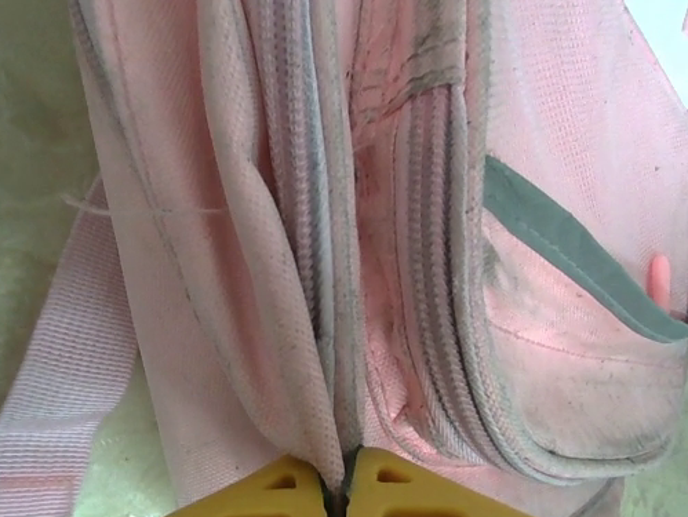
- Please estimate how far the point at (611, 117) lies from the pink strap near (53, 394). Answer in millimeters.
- It's about 215 millimeters.
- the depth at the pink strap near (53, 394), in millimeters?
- It's roughly 137 millimeters from the lens.
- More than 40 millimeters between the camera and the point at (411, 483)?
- Yes
